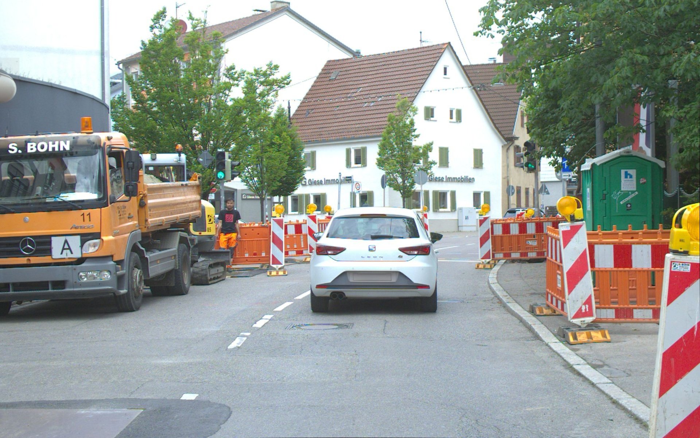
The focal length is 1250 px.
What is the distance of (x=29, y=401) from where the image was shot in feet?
32.1

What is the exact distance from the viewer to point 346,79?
77615 millimetres

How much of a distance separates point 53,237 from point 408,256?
4.80 meters

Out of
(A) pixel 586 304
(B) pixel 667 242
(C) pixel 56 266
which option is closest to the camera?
(A) pixel 586 304

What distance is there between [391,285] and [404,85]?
57096 mm

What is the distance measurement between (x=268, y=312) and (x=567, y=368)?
6212 millimetres

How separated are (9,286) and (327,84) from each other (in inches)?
2453

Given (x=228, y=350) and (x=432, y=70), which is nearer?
(x=228, y=350)

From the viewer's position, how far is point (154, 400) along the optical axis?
9727 millimetres

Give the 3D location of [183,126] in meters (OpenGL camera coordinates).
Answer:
(-5.50, 2.93, -41.89)

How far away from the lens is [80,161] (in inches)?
719

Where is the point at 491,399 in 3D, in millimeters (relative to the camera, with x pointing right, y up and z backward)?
(1123, -1430, -9741)

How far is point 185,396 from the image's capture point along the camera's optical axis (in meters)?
9.79

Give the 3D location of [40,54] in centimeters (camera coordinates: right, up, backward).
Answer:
(-987, 512, -4014)

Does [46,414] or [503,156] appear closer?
[46,414]

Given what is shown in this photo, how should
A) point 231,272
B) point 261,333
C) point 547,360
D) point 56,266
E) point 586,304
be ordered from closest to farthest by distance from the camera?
1. point 547,360
2. point 586,304
3. point 261,333
4. point 56,266
5. point 231,272

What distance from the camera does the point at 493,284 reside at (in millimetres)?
23818

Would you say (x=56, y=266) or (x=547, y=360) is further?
(x=56, y=266)

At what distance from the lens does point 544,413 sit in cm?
917

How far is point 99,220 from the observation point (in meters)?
16.7

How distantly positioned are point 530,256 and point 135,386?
20390mm

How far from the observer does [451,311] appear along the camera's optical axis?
1741 centimetres

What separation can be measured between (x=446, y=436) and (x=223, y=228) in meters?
16.9
